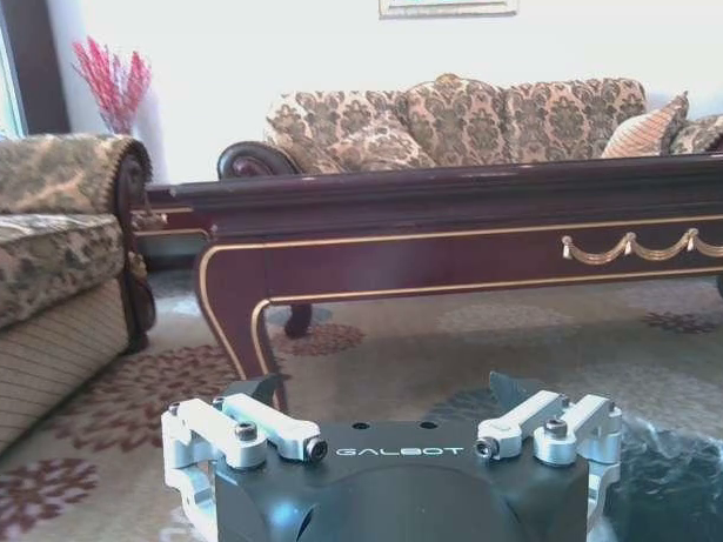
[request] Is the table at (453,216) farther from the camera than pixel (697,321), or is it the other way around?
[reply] Pixel (697,321)
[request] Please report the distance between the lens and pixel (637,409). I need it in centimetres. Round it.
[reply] 96 cm
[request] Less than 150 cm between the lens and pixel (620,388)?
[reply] Yes
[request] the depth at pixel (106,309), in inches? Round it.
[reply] 50 in
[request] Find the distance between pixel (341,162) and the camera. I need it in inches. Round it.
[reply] 88 in
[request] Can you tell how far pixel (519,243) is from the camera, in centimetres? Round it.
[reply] 78 cm
